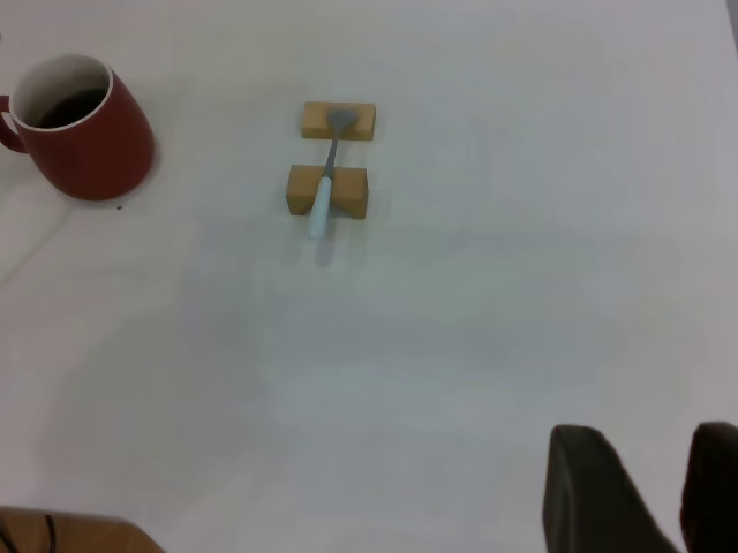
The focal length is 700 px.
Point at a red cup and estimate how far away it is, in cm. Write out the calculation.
Location: (98, 156)
Endpoints: (38, 165), (128, 91)
Size in the image = sqrt((128 - 38)^2 + (165 - 91)^2) = 117 px
Real size: about 9.0 cm
Depth = focal length * real size / size in the image = 700 * 9.0 / 117 = 53.8 cm
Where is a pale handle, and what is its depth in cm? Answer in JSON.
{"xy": [318, 216], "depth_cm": 51.3}
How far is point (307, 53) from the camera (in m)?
0.665
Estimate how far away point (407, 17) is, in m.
0.683
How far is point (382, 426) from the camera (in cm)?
48.6
